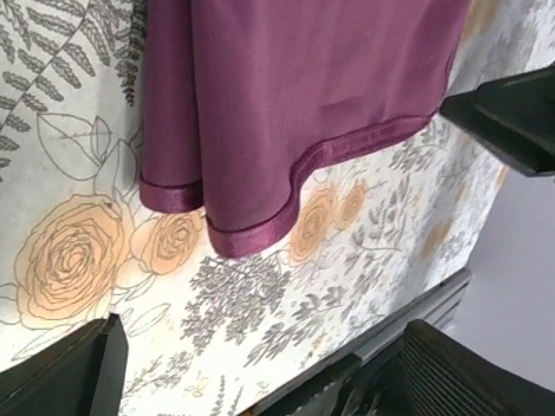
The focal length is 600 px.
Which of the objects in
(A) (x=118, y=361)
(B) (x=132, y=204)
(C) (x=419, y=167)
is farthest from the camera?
(C) (x=419, y=167)

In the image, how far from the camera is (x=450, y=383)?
0.10 m

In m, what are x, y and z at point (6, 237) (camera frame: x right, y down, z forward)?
(-0.064, 0.007, 0.139)

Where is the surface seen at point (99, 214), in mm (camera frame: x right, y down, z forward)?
(-49, 2, 163)

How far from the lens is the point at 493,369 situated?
0.10 m

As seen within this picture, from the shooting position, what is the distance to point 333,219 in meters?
0.31

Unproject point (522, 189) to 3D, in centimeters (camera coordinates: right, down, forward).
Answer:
(31.3, -2.3, 77.0)

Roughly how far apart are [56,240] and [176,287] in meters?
0.07

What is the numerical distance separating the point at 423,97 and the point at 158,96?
0.623 ft

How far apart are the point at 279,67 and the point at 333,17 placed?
0.03 metres

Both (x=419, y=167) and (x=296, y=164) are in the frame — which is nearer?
(x=296, y=164)

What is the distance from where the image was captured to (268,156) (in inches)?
6.83

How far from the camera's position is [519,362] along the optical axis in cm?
79.4

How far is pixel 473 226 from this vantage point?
26.41 inches

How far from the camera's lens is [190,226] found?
0.20 metres

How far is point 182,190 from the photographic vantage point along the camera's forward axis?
167mm

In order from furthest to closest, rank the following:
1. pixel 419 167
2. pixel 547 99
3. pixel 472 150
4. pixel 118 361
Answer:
pixel 472 150 > pixel 419 167 > pixel 547 99 > pixel 118 361

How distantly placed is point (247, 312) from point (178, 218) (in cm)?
8.7

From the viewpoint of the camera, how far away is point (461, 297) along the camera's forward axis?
807 mm

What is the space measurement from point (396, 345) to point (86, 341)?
452 mm

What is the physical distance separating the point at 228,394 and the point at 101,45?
0.20m

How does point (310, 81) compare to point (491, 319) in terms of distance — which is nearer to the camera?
point (310, 81)

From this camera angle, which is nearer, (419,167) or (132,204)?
(132,204)
